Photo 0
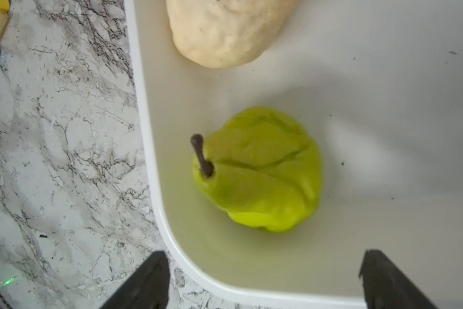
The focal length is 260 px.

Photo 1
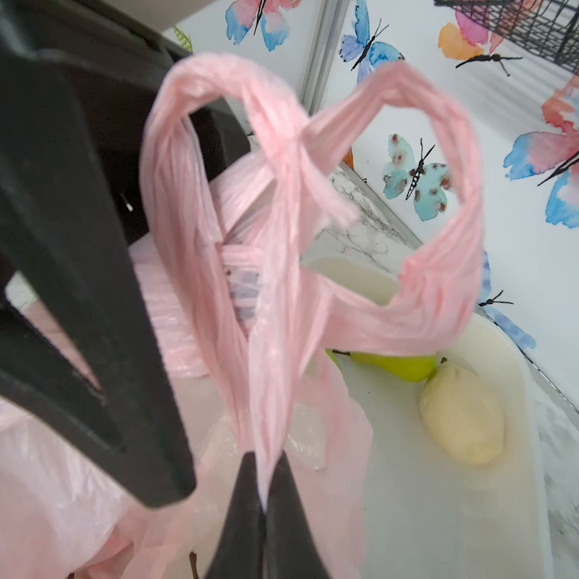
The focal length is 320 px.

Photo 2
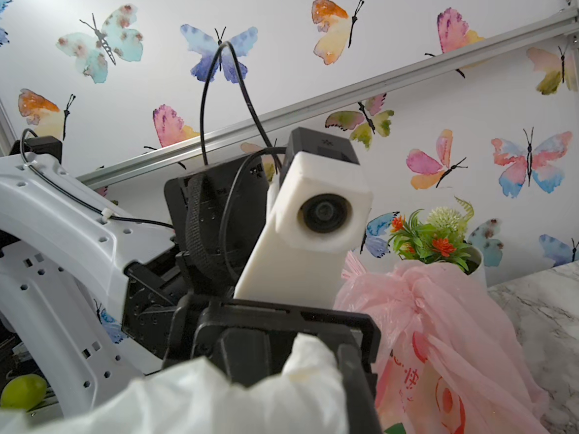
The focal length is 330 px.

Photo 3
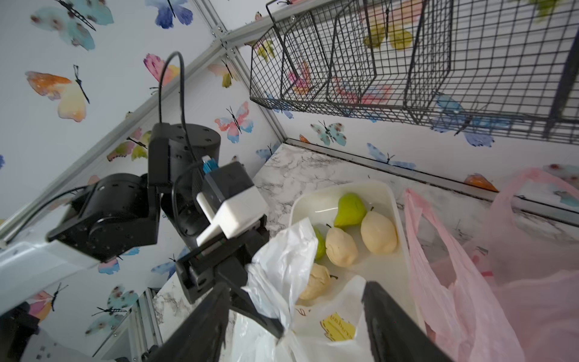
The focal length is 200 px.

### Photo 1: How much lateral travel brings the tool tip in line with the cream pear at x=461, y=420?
Something like 180mm to the right.

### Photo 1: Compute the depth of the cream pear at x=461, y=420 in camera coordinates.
It's 286mm away.

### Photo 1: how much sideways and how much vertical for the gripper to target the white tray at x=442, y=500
174mm to the right and 215mm down should do it.

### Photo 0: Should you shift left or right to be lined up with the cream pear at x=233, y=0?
I'm going with left.

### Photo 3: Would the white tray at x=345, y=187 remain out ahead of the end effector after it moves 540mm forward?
No.

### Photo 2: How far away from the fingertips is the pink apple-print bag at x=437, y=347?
273mm.

